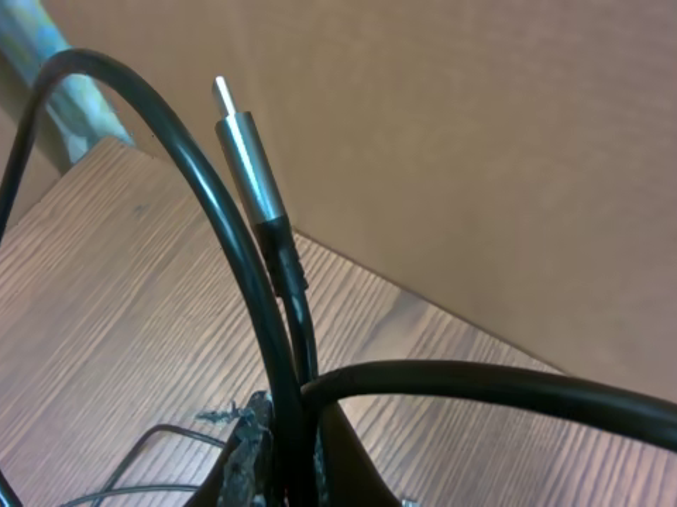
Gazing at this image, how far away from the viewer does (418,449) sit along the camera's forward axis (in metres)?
0.364

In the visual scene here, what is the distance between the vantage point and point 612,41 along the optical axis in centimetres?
16.1

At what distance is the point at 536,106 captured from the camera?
0.652 ft

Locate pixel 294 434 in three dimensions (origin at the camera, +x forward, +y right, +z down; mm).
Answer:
(73, -7, 29)

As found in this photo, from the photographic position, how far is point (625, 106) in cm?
17.8

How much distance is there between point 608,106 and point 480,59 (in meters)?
0.053

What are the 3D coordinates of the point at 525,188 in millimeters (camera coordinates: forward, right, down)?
(241, 95, -34)

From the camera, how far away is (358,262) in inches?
17.19

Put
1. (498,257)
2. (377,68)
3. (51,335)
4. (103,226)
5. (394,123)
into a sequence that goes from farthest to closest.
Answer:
(103,226) > (51,335) > (498,257) > (394,123) > (377,68)

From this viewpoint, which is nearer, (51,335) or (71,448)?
(71,448)

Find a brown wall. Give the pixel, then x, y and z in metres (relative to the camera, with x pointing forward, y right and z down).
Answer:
(495,141), at (0.227, 0.076, -0.054)

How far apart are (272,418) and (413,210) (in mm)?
254

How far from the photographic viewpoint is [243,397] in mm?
384

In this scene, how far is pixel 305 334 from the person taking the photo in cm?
9.1

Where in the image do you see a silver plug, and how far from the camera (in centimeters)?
(244, 141), 8.7 centimeters

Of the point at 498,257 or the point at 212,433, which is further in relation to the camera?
the point at 212,433

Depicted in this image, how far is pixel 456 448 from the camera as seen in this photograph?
1.195ft

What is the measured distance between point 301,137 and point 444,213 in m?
0.110

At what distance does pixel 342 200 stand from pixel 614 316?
0.197 m
